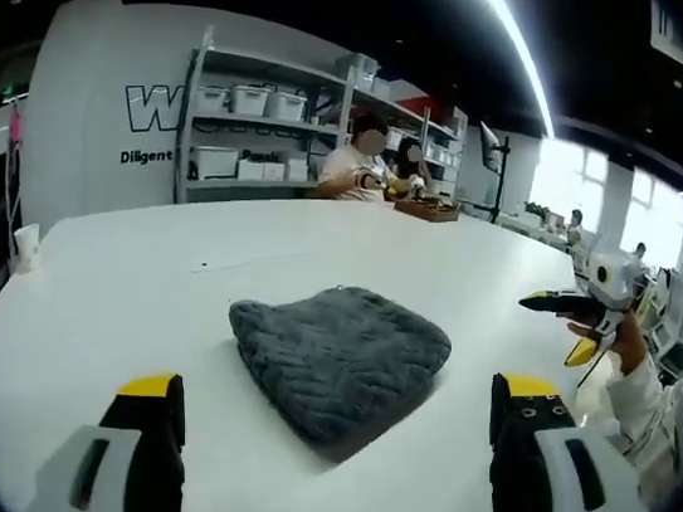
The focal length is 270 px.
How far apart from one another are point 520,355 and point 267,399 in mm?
358

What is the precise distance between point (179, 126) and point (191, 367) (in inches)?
102.57

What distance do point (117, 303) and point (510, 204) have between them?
20.016 ft

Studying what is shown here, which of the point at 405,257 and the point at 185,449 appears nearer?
the point at 185,449

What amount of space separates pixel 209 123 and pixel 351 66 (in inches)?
62.19

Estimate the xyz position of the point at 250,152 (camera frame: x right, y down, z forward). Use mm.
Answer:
(-971, -1118, 2595)

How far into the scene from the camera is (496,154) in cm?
187.2

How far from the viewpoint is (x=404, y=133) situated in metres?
3.31

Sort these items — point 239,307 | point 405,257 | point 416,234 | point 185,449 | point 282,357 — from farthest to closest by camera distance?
point 416,234 → point 405,257 → point 239,307 → point 282,357 → point 185,449

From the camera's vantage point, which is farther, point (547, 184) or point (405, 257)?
point (547, 184)

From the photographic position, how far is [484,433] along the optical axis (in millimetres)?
191

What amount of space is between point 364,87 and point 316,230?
8.517 ft

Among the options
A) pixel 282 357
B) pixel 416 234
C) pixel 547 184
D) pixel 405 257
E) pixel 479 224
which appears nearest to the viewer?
pixel 282 357

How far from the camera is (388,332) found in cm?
27.5

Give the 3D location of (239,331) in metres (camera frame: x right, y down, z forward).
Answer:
(-0.100, 0.074, 0.240)

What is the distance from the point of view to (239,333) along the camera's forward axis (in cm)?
24.0

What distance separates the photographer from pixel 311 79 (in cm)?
232.6

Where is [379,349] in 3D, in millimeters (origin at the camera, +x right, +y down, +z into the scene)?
(37, 90, 244)

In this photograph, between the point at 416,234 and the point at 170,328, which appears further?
the point at 416,234

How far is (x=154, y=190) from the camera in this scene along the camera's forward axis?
6.598 ft

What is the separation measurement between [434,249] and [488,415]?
24.17 inches

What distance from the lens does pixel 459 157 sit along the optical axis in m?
4.55

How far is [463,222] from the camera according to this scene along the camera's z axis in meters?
1.50
